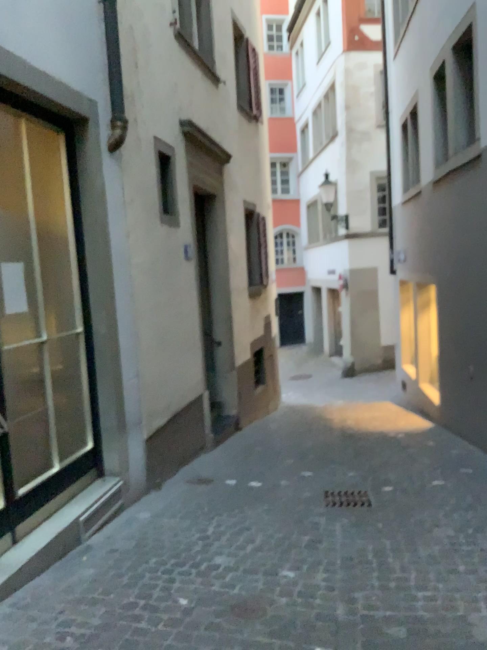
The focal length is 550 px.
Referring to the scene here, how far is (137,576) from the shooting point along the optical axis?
2.94m

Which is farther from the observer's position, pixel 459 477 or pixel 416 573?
pixel 459 477

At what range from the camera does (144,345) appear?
4.45 meters

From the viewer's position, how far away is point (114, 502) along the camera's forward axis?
12.6ft

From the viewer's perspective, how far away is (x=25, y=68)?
3.00 meters

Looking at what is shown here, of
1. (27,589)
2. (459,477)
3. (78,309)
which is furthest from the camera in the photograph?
(459,477)

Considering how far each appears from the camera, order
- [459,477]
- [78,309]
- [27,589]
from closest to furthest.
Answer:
[27,589]
[78,309]
[459,477]

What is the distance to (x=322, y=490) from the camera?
4426mm

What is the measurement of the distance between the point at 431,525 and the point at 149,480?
2.17 m

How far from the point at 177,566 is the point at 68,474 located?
101 cm

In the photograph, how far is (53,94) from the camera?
3.22 meters

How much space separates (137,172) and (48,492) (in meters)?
2.53

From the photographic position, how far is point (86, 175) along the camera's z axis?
3852 mm

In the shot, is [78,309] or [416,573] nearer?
[416,573]

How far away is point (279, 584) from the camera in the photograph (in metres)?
2.86

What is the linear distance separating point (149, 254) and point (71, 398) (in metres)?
1.45

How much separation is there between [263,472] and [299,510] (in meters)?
0.96

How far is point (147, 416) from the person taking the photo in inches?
181

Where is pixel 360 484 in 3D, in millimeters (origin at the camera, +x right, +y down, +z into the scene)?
(977, 1384, 4527)

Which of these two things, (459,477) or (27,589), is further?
(459,477)

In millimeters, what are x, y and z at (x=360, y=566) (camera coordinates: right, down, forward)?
(657, 1385, 3047)

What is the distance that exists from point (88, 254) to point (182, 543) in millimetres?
2060

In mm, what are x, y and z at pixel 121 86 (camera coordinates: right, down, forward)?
(-950, -1821, 4297)
